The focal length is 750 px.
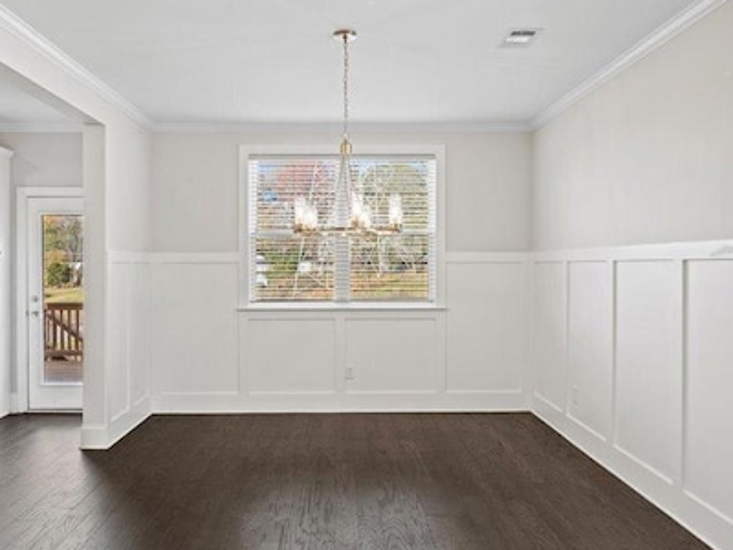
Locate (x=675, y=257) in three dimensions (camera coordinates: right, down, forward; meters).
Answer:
(1.64, -0.09, 4.01)

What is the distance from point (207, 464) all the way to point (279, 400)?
1.74 meters

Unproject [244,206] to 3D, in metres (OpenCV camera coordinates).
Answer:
(-1.11, -0.63, 6.82)

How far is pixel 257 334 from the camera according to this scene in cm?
680

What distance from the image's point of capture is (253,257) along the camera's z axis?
6.87m

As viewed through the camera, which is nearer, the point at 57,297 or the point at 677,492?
the point at 677,492

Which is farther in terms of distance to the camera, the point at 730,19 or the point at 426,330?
the point at 426,330

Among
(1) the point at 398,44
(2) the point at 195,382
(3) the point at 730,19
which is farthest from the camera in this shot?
(2) the point at 195,382

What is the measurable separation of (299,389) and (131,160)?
8.16 ft

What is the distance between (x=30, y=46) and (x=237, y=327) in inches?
128

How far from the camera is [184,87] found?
5.34 metres

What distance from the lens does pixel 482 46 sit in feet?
14.4

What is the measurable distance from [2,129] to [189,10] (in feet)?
12.8

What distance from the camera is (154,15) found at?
150 inches

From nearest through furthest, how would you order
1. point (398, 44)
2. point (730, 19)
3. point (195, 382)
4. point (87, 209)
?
point (730, 19), point (398, 44), point (87, 209), point (195, 382)

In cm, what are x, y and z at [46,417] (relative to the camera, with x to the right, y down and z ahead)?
(-288, 128, 672)

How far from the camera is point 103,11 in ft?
12.3

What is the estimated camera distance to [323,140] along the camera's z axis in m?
6.84

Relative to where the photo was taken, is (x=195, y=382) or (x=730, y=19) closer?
(x=730, y=19)

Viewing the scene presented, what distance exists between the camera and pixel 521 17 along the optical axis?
153 inches

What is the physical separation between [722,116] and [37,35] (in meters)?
3.57

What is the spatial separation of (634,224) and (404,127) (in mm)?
2764

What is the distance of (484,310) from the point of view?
6.88m
